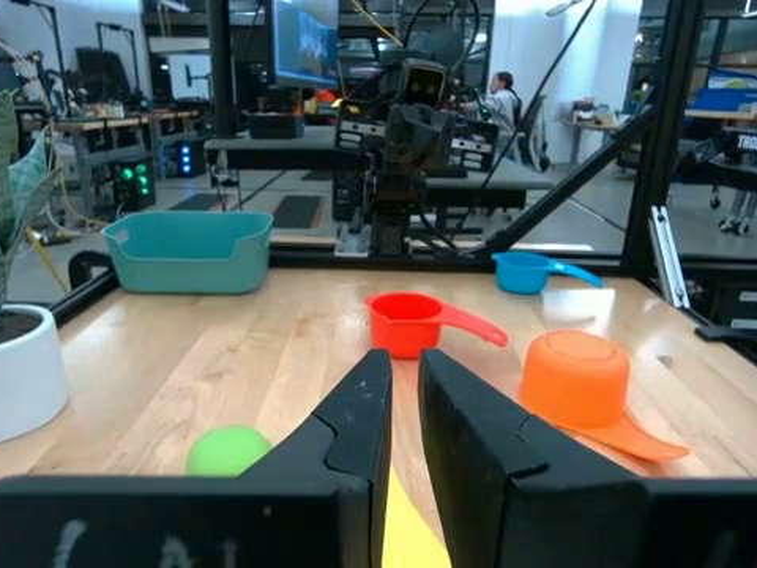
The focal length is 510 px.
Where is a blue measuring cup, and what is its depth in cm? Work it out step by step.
Location: (524, 269)
Opposite edges: (497, 272), (587, 272)
Apparent size = 587 - 497 = 90 px
Physical size ≈ 11.3 cm
Distance from the camera = focal length * physical size / apparent size = 510 * 11.3 / 90 = 64.0 cm
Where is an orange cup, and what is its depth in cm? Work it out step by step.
Location: (573, 387)
Opposite edges: (593, 439), (626, 355)
Apparent size = sqrt((626 - 593)^2 + (439 - 355)^2) = 90 px
Physical size ≈ 6.9 cm
Distance from the camera = focal length * physical size / apparent size = 510 * 6.9 / 90 = 39.1 cm
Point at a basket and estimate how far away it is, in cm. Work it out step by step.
Location: (202, 265)
Opposite edges: (111, 253), (268, 253)
Apparent size = 268 - 111 = 157 px
Physical size ≈ 19.4 cm
Distance from the camera = focal length * physical size / apparent size = 510 * 19.4 / 157 = 63.0 cm
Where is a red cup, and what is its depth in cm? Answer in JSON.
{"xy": [406, 336], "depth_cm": 49.1}
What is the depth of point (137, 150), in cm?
425.9
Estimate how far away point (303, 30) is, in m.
1.182
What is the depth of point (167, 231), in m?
0.738
